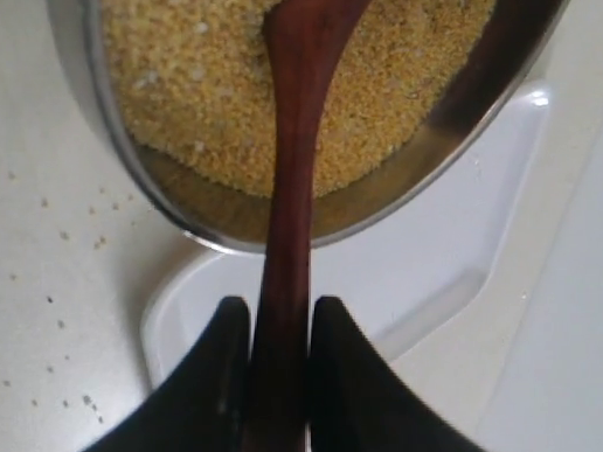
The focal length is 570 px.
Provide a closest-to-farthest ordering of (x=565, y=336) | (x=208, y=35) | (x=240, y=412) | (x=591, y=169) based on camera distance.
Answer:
(x=240, y=412), (x=208, y=35), (x=591, y=169), (x=565, y=336)

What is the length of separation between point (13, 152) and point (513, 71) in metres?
0.142

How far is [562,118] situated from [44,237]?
33.9cm

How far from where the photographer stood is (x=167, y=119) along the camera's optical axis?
0.387 feet

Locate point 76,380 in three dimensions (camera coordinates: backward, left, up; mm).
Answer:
(-221, 85, -58)

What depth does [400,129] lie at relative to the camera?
168 millimetres

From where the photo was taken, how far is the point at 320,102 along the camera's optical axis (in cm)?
11.6

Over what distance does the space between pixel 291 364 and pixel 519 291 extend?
495 mm

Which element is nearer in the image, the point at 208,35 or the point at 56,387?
the point at 208,35

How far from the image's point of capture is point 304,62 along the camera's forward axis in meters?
0.114

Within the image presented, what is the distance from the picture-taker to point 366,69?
0.155 meters

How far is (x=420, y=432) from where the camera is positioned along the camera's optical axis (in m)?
0.074

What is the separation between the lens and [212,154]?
13.7 centimetres

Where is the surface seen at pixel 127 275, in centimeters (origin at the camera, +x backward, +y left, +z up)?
(-20.8, 6.2, -1.8)

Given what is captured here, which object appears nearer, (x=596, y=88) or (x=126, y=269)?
(x=126, y=269)

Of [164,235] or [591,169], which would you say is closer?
[164,235]

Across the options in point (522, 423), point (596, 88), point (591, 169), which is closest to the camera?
point (596, 88)

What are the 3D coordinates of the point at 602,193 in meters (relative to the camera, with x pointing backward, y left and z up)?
(-0.481, -0.245, 0.027)

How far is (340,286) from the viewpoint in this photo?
1.036 feet

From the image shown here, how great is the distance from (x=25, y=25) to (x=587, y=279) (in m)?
0.525

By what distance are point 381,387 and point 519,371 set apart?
66.1 centimetres

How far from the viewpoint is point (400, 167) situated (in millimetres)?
169

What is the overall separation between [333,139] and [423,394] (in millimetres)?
429
